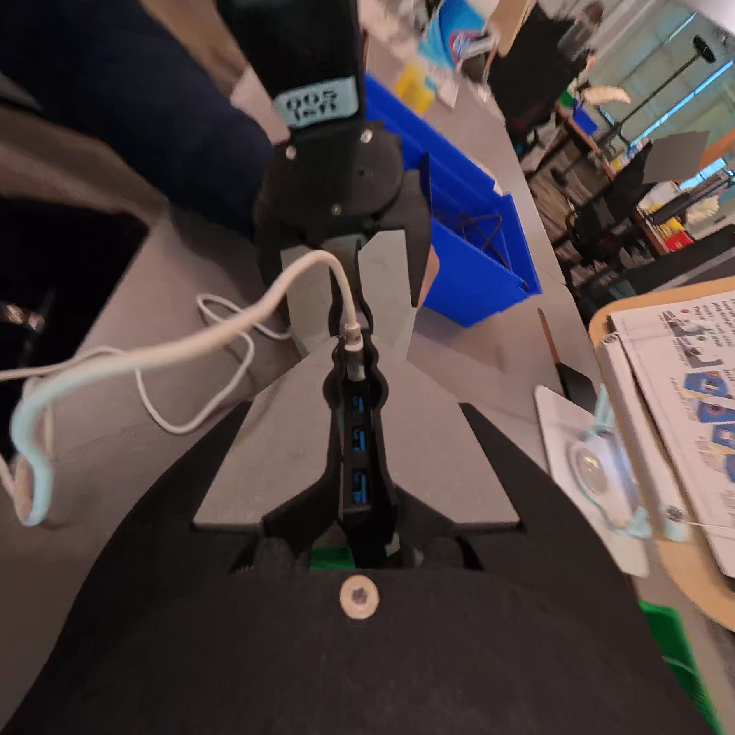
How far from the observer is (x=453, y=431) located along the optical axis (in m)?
0.09

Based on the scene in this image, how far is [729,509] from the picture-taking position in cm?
27.6

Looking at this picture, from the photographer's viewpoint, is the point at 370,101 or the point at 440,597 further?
the point at 370,101

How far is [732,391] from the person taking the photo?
1.059 feet

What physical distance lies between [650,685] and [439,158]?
21.15 inches

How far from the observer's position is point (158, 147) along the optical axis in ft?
0.82

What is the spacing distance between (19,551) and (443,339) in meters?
0.40

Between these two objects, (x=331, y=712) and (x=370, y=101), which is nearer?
(x=331, y=712)

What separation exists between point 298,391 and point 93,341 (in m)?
0.19

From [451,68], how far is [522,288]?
20.75 inches

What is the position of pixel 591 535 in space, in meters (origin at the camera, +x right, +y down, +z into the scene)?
(0.042, 0.031, 0.063)

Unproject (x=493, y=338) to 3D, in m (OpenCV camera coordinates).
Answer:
(0.185, -0.042, 0.495)

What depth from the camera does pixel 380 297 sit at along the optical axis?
0.539 ft

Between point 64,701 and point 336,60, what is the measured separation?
0.18 meters

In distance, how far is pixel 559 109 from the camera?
3518 millimetres

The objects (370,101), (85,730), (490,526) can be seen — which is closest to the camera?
(85,730)

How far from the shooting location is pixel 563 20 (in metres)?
2.88

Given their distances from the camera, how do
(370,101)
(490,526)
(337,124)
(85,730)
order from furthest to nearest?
1. (370,101)
2. (337,124)
3. (490,526)
4. (85,730)

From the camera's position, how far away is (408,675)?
0.04m

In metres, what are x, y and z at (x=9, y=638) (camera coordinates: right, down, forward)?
(-0.157, 0.118, 0.139)

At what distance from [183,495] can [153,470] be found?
16.1cm

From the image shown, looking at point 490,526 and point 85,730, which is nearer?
point 85,730

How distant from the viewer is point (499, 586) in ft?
0.17
